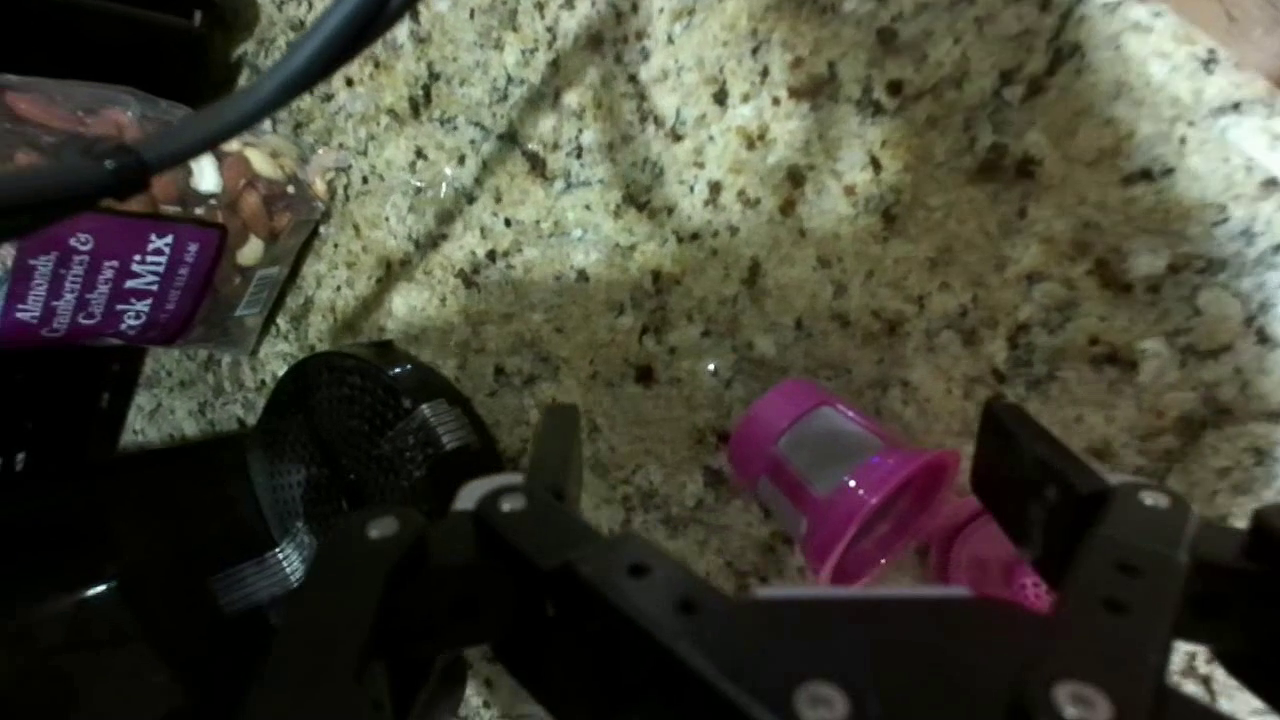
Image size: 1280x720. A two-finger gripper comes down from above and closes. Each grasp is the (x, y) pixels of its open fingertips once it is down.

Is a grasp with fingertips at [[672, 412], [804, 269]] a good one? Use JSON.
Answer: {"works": false, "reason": "misses"}

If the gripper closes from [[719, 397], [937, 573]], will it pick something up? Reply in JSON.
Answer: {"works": true}

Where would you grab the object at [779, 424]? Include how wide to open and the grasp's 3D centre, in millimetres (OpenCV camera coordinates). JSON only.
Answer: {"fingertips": [[782, 534], [931, 383]], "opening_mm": 62, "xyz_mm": [56, 28, 200]}

